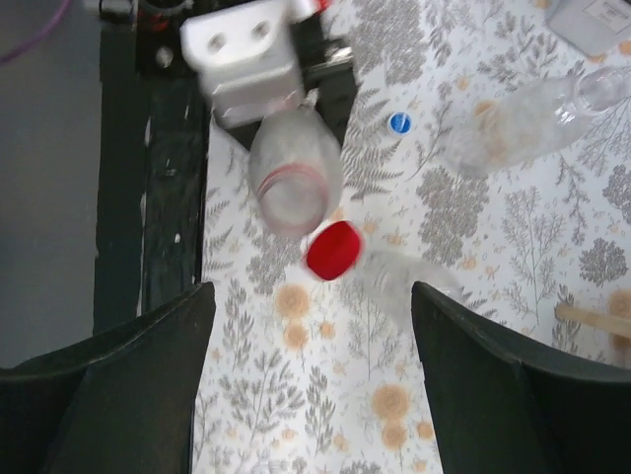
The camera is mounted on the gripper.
Operator: how far away is the spot at (504, 333) from the camera in this shot
(Unit: centimeters) A rough figure will do.
Robot: Approximately 9 cm.
Operator: Which is nearest the camera out of the spot at (423, 202) and the held bottle near (292, 183)?
Robot: The held bottle near (292, 183).
Operator: What is the distance between the camera and the spot at (210, 449)? (Unit: centimeters) A rough figure will do.
Robot: Approximately 46 cm.
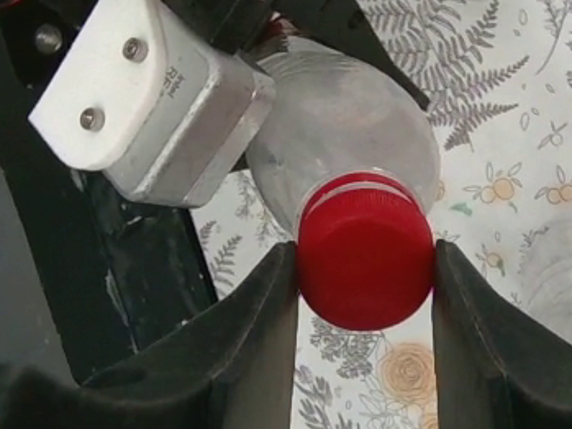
Operator: how far away is the red cap near (366, 251) from the camera in this shot
(Unit: centimeters) A rough figure will do.
Robot: Approximately 14 cm.
Operator: Which is nearest the camera out of the spot at (31, 49) and the spot at (495, 246)?
Robot: The spot at (495, 246).
Operator: What is the distance between the camera and the spot at (182, 102)? (Unit: centimeters) A rough figure will do.
Robot: Approximately 15 cm.
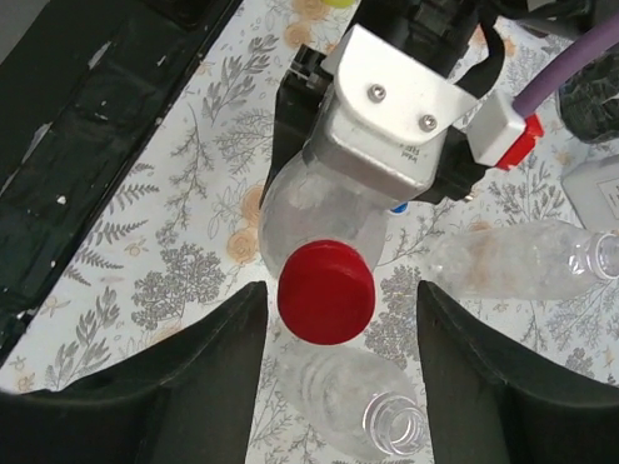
Operator: how far away is the spot at (165, 455) from the camera in this shot
(Unit: centimeters) A rough figure will do.
Robot: Approximately 7 cm.
Operator: Which is nearest the camera out of the spot at (226, 73) and the red cap near (327, 292)?
Robot: The red cap near (327, 292).
Operator: What is the distance between the camera and the spot at (498, 403)? (Unit: centimeters) A rough figure will do.
Robot: Approximately 7 cm.
